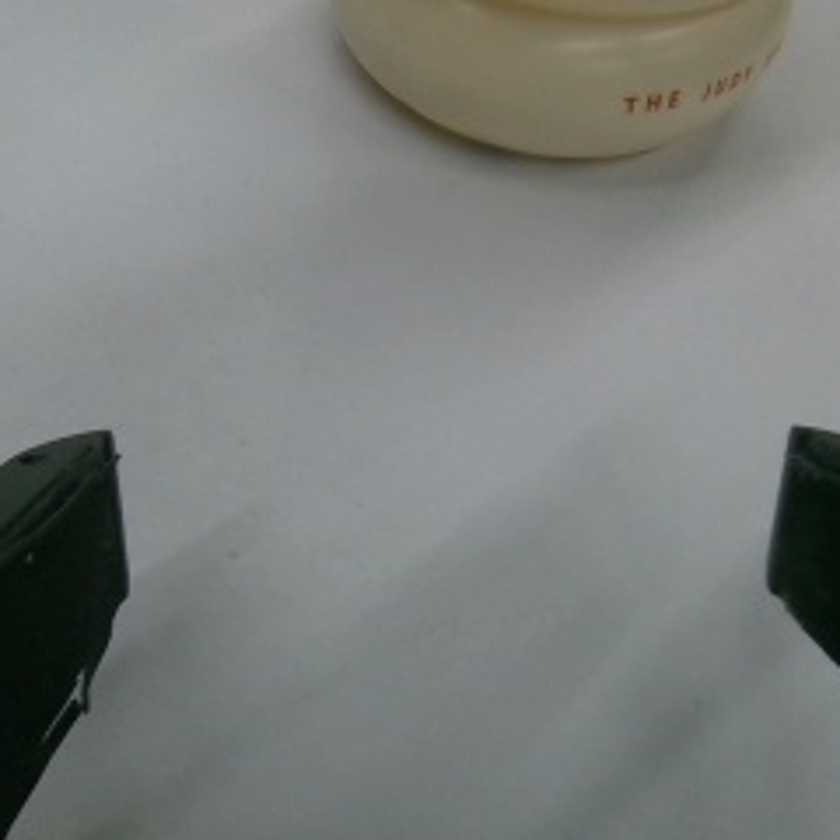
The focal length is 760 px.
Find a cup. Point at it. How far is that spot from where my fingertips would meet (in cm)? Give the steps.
Where the fingertips would meet: at (433, 470), depth ≈ 11.4 cm
Cup: at (561, 68), depth ≈ 14.1 cm
Forward = object depth − fingertip depth = 14.1 − 11.4 = 2.7 cm
Right of the fingertips ≈ 2.7 cm
Down from the fingertips ≈ -7.3 cm
Distance = √(forward² + right² + down²) = √(2.7² + 2.7² + (-7.3)²) = 8.2 cm
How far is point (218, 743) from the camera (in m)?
0.107
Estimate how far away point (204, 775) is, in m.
0.105
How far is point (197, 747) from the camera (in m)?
0.106
